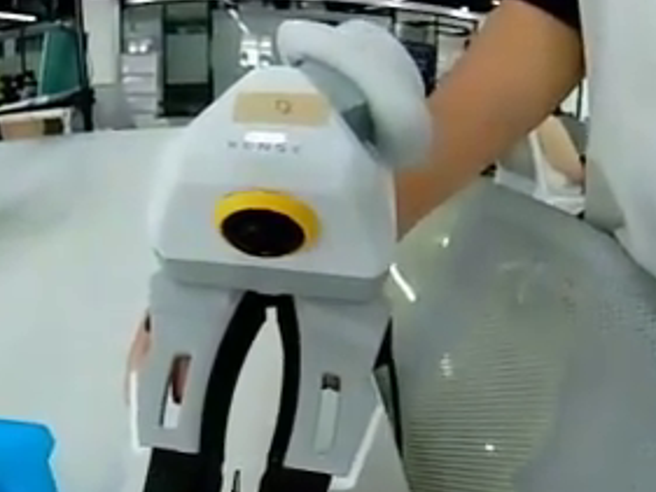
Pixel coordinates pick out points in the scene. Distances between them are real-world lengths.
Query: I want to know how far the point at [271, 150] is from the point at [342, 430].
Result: about 3.5 inches
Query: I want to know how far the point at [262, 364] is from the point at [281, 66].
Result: about 10.4 inches
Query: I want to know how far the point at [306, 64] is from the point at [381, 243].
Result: about 2.4 inches
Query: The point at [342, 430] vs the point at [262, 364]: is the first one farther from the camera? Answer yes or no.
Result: no
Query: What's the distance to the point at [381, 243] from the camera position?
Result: about 5.9 inches
